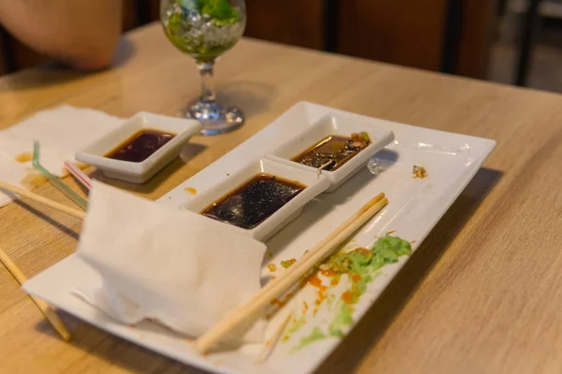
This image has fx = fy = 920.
the green straw near <56, 179> span across ... 0.7 centimetres
length of the soy sauce in dish near <254, 201> ... 8.6 centimetres
camera range to the green straw near <56, 179> ... 81.1 centimetres
the small white sauce dish near <249, 174> span ... 11.6 centimetres
depth of the small white sauce dish near <249, 174> ... 76.0 centimetres
the soy sauce in dish near <254, 201> distance from lens ... 72.6 centimetres
